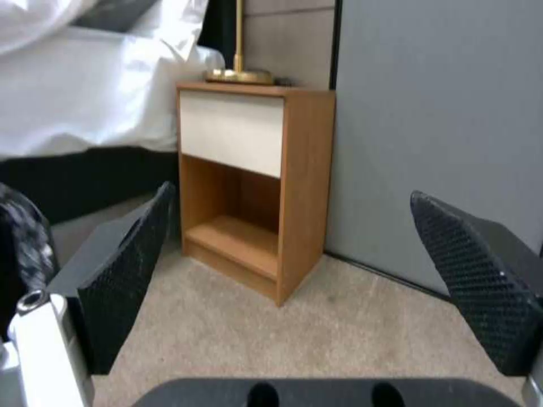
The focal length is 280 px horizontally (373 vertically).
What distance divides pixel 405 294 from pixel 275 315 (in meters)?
0.41

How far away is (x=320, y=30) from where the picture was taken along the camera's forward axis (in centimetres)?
87.9

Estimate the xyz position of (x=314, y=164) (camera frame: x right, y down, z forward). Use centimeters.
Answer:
(12.9, -9.0, 83.5)

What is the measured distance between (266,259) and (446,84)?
60.3 cm

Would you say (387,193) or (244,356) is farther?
(387,193)

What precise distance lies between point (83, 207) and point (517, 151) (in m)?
1.09

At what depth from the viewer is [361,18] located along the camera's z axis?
2.631 feet

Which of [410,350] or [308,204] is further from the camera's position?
[308,204]

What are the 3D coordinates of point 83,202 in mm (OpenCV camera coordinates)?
(-495, -4, 716)

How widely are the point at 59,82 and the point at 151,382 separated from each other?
53.1 cm

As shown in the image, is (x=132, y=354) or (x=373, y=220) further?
(x=373, y=220)

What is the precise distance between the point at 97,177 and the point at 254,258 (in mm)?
462

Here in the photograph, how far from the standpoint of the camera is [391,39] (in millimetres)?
767

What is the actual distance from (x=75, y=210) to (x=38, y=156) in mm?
132

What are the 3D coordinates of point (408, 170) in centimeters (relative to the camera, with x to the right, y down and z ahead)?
(40.1, -7.5, 80.4)

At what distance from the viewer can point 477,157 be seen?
27.59 inches

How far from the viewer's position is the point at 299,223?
79.8 cm

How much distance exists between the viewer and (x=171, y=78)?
829mm

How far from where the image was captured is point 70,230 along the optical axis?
0.69m

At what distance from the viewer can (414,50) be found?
73.9 centimetres

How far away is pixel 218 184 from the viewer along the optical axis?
1.05 meters
